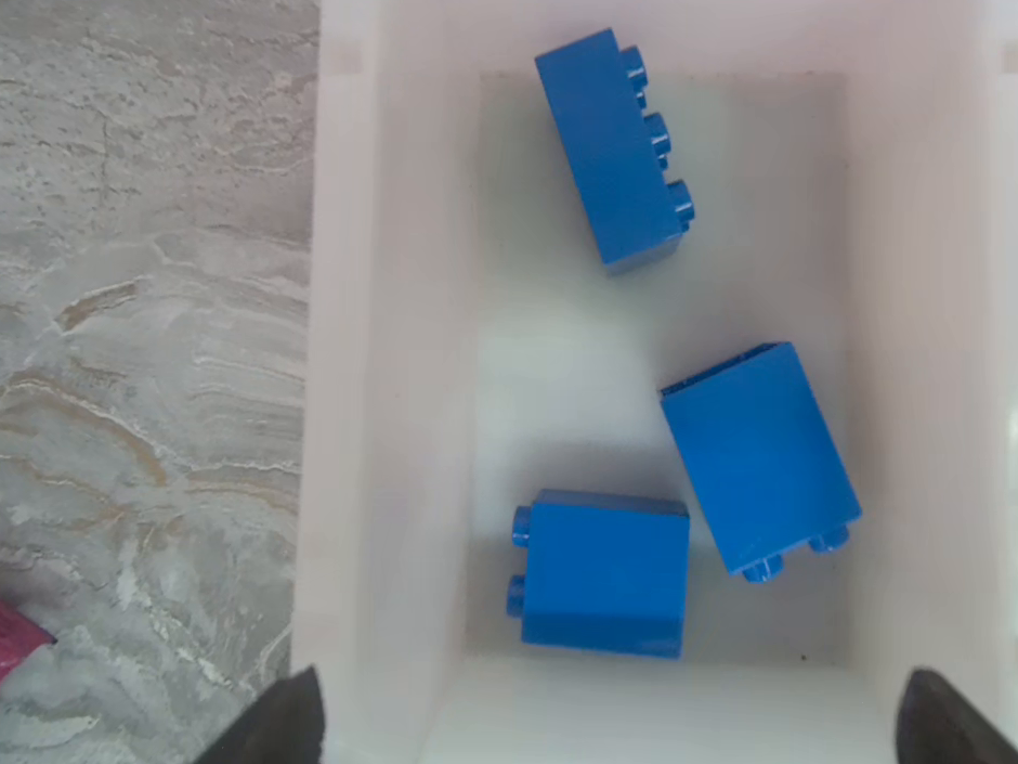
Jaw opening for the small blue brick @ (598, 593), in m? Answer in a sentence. The estimated width of the small blue brick @ (598, 593) is 0.038 metres.
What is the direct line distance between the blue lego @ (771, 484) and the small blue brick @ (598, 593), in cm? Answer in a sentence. The actual distance between the blue lego @ (771, 484) and the small blue brick @ (598, 593) is close to 4.9 centimetres.
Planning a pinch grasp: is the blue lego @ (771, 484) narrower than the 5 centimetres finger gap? Yes.
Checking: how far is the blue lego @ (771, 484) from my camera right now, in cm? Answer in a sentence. Along the camera's viewing axis, the blue lego @ (771, 484) is 15.7 centimetres out.
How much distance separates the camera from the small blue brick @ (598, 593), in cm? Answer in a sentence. The depth of the small blue brick @ (598, 593) is 17.3 centimetres.
